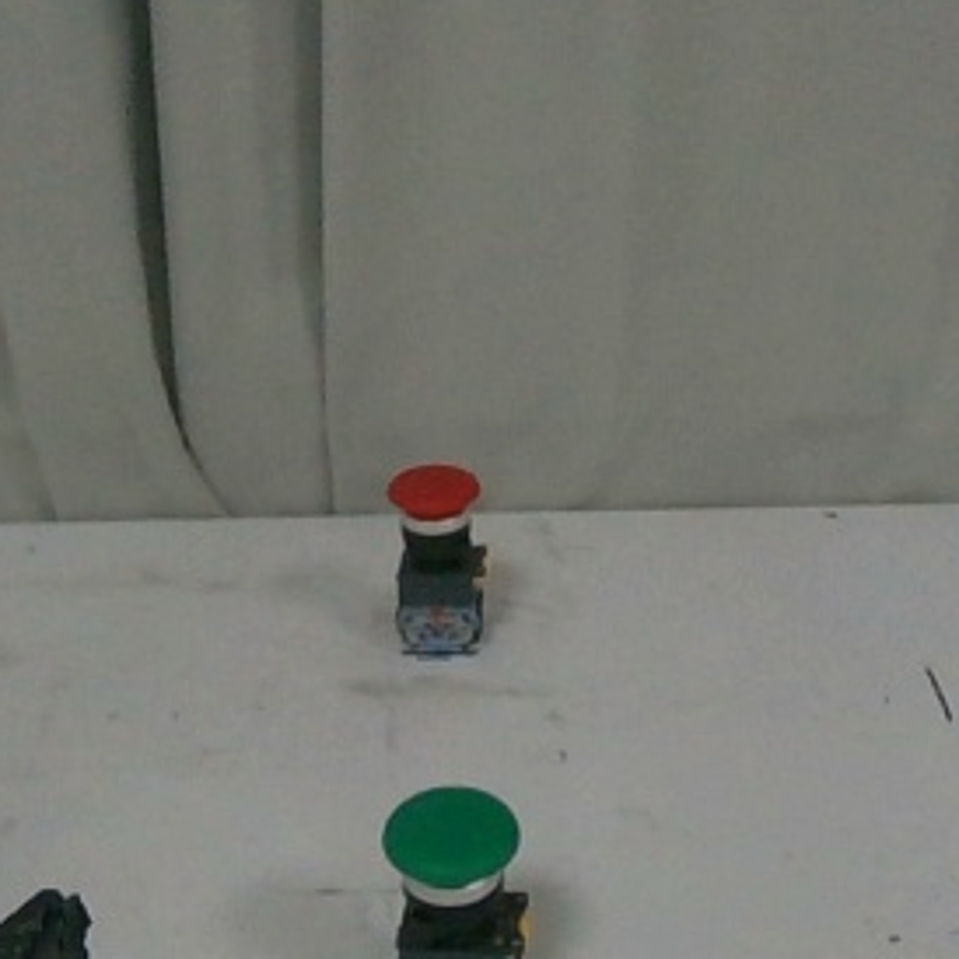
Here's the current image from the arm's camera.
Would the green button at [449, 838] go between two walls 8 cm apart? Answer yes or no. Yes
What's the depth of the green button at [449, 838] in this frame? 38.0 cm
